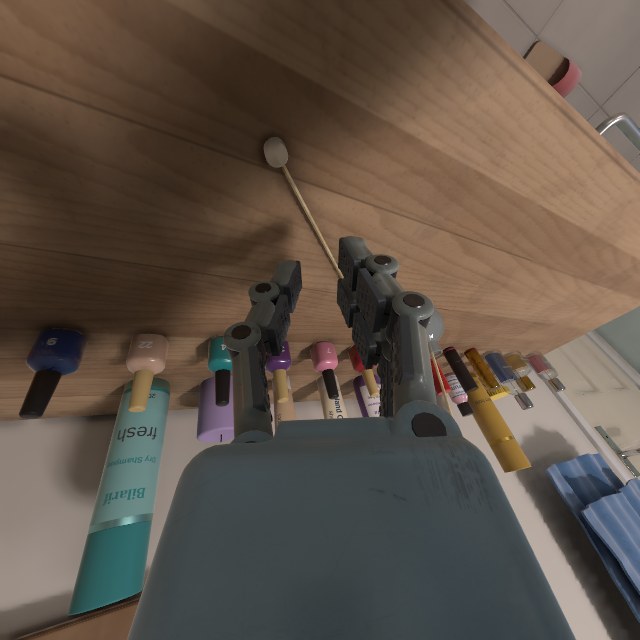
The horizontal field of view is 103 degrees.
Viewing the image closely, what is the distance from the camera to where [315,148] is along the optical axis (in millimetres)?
145

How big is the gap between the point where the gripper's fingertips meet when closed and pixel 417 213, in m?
0.109

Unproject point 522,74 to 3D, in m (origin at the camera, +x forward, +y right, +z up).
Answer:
(0.138, 0.111, 0.134)

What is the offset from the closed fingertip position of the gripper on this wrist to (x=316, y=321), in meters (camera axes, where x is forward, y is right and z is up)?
(0.138, -0.004, -0.024)

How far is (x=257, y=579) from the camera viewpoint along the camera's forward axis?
0.039 m

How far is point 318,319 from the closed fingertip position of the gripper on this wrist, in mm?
137

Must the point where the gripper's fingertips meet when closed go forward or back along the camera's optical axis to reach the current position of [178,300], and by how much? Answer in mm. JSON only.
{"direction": "forward", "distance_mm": 70}

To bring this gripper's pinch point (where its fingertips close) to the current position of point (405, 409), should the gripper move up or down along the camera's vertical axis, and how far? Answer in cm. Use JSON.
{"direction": "down", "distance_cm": 4.5}

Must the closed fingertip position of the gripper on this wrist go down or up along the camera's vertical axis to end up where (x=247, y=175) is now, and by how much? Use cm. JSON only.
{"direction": "up", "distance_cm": 6.3}

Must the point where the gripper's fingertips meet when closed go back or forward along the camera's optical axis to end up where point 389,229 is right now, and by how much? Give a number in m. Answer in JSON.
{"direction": "forward", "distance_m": 0.058}

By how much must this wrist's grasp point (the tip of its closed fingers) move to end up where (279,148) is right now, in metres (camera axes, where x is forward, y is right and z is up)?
(-0.012, -0.021, 0.067)

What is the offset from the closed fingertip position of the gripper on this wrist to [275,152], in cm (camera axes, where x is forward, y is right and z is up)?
(-1.2, -2.3, 6.5)

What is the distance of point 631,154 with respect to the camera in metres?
1.127

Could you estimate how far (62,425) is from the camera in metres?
0.331

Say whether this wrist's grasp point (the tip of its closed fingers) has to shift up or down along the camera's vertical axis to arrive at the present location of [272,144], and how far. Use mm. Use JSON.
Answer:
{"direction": "up", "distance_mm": 69}

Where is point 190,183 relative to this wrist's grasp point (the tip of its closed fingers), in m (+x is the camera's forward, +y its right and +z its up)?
(0.002, -0.075, 0.056)

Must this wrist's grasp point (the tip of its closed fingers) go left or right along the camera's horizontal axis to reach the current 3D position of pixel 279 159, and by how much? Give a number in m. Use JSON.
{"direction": "left", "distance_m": 0.022}
